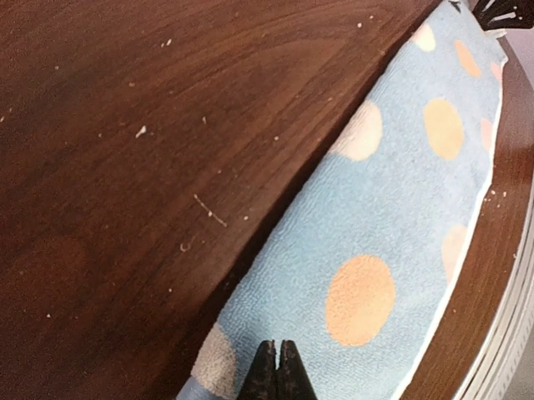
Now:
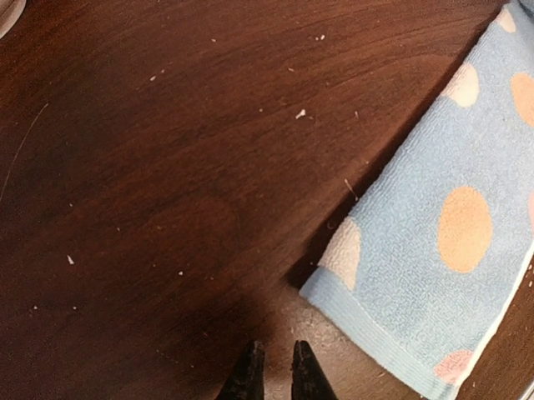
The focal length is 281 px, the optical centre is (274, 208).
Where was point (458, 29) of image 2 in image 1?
[338, 10]
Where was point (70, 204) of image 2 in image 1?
out of view
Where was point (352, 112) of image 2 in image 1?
[199, 119]
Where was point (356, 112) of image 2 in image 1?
[204, 118]
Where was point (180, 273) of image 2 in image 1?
[48, 316]
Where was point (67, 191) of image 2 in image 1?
out of view
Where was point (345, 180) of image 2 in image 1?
[195, 195]
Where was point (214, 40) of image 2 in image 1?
[57, 67]
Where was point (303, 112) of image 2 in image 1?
[143, 129]
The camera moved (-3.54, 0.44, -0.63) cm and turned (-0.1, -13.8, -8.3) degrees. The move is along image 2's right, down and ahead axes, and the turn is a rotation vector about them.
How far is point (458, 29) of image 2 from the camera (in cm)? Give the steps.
In image 1: (338, 10)
Lens distortion: too large to triangulate
Estimated depth ≈ 14.5 cm
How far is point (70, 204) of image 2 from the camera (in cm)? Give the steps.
In image 1: out of view, so can't triangulate
Estimated depth ≈ 10.1 cm
